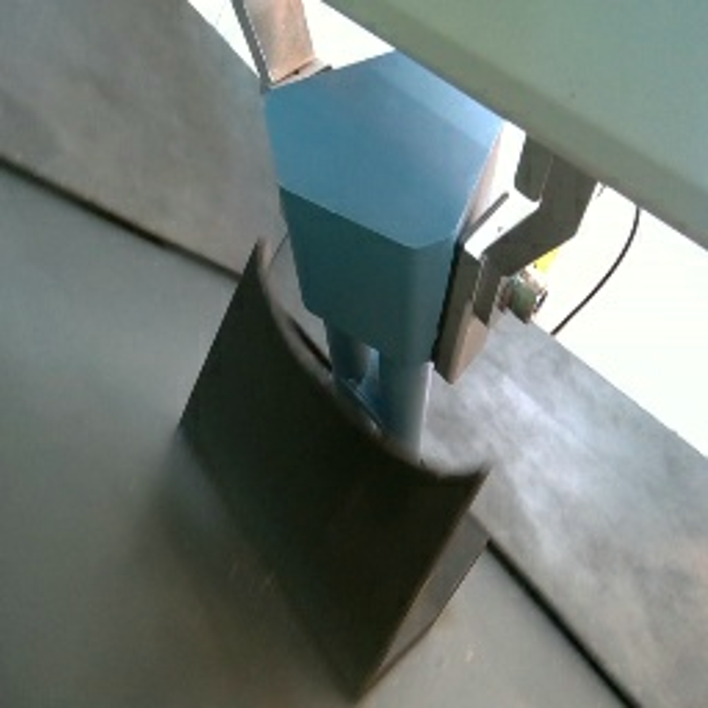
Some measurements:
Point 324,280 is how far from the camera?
13.4cm.
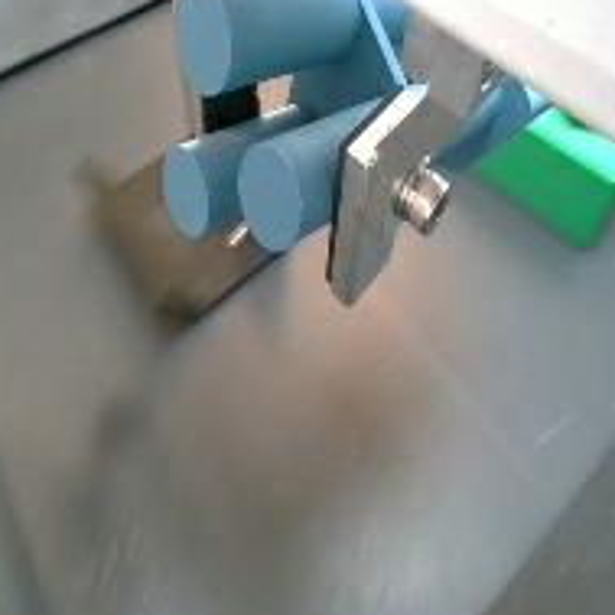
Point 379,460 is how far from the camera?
29.8cm.
